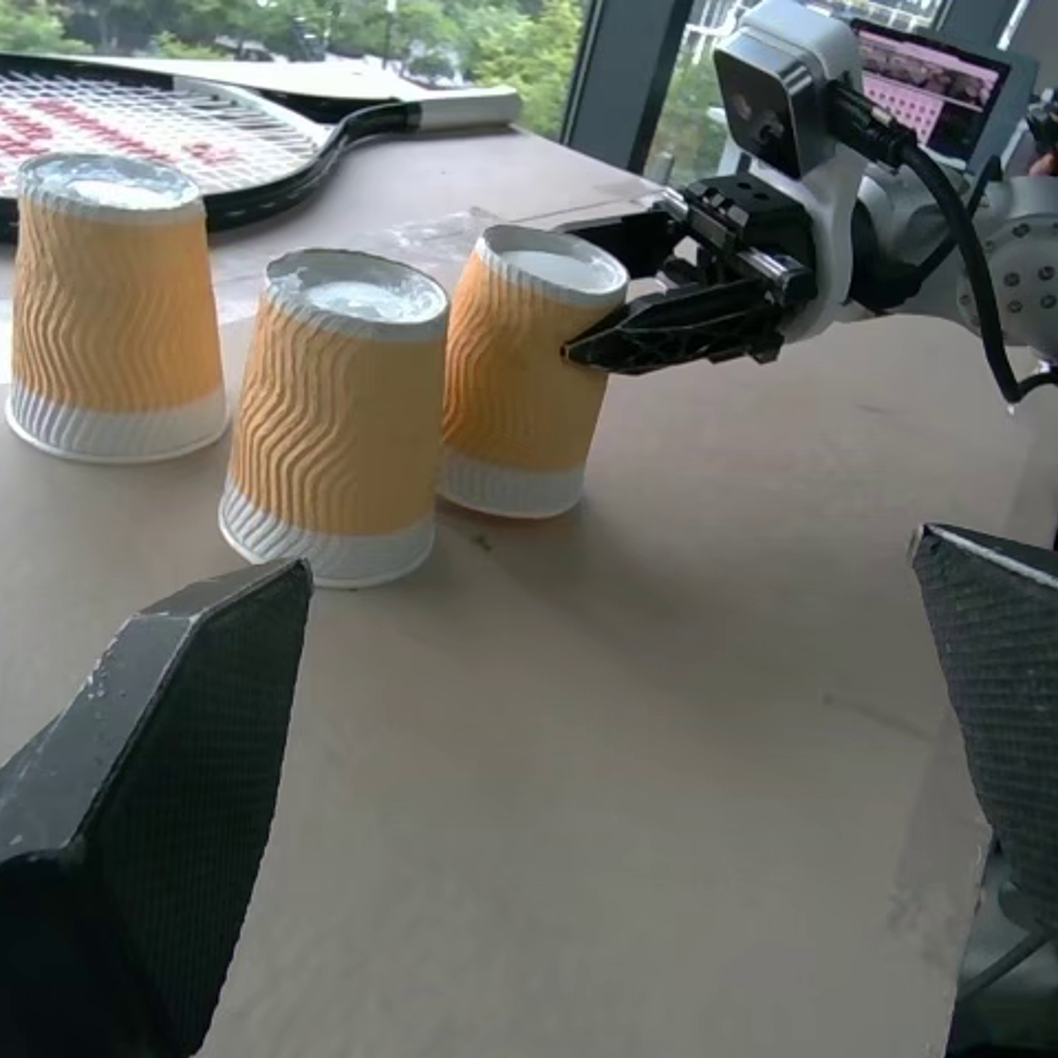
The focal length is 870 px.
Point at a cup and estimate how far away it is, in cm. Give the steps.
Position in the image: (115, 380)
Edges: (116, 157), (116, 461)
Size in the image = 461 - 157 = 304 px
Physical size ~ 10.0 cm
Depth = focal length * physical size / size in the image = 870 * 10.0 / 304 = 28.6 cm
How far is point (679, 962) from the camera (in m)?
0.21
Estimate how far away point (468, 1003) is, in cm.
18.8
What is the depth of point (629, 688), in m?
0.28
